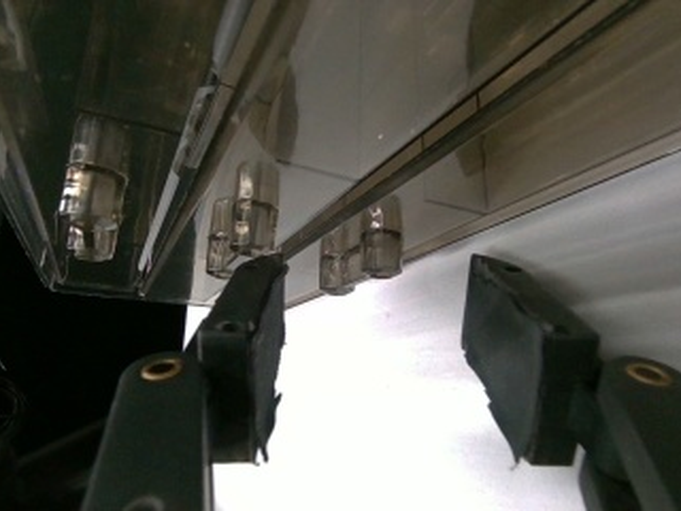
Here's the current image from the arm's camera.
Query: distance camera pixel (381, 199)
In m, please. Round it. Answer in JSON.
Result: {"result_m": 0.10}
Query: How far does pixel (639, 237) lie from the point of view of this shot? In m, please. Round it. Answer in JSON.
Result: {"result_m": 0.08}
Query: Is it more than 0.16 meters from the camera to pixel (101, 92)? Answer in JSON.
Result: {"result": false}
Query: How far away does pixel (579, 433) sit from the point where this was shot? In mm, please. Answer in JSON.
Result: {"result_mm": 68}
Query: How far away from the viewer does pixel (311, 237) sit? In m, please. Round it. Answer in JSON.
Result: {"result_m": 0.12}
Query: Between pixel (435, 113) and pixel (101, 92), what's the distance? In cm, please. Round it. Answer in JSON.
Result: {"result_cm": 5}
